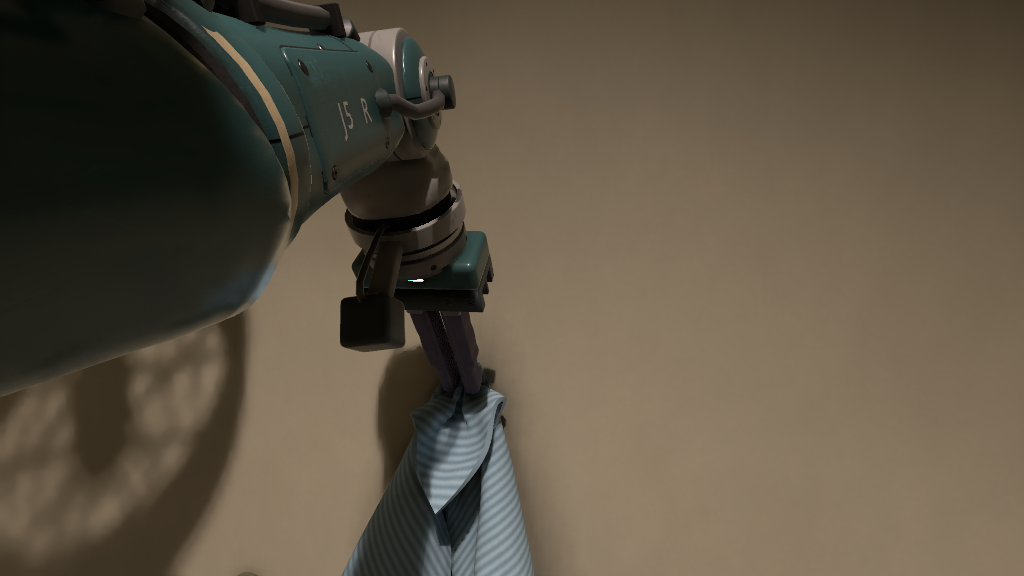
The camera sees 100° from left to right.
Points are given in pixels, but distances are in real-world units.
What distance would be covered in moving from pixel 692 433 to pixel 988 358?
0.212 meters

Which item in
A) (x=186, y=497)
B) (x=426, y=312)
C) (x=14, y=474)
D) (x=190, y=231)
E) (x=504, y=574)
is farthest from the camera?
(x=14, y=474)

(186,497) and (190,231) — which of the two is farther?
(186,497)

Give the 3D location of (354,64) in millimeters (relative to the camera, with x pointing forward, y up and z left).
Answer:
(147, 76, 54)

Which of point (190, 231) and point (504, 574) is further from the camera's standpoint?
point (504, 574)

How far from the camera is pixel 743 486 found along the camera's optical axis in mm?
348

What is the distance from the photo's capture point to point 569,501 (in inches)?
14.82

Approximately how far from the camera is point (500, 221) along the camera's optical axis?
37.9 centimetres

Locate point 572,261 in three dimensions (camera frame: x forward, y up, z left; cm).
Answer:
(36.8, 2.3, -5.2)

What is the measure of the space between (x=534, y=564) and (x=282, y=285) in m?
0.353

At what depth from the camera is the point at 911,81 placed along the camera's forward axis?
0.314m

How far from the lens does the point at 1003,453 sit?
0.312 metres

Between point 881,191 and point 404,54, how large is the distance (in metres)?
0.349

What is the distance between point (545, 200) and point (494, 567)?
0.294 m

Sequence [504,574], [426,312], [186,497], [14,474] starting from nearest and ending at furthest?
[426,312], [504,574], [186,497], [14,474]

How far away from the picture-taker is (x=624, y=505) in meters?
0.367

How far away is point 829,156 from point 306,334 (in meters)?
0.475

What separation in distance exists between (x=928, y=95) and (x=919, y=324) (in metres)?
0.167

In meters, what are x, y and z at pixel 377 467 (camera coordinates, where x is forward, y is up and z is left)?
(0.412, -0.172, 0.129)

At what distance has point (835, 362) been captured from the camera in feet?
1.087

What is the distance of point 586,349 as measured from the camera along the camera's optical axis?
369mm

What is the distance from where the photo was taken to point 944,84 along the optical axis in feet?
1.018
